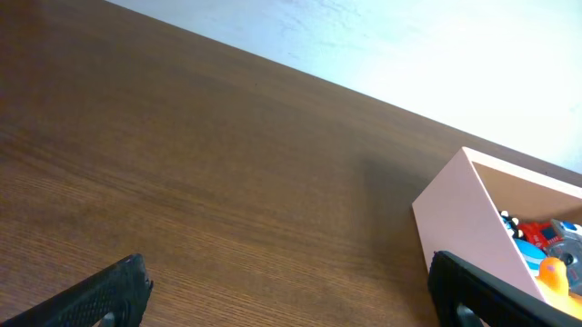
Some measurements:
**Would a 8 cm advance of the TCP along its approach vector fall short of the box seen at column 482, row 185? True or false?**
true

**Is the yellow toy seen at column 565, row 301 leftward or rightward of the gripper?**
right

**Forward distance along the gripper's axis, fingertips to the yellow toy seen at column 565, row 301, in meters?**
0.101 m

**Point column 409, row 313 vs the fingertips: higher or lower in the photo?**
lower

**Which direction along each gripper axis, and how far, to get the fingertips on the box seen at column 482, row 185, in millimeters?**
right: 181 mm, then down: 69 mm, then forward: 171 mm

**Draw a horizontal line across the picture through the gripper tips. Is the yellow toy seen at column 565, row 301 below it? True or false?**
true

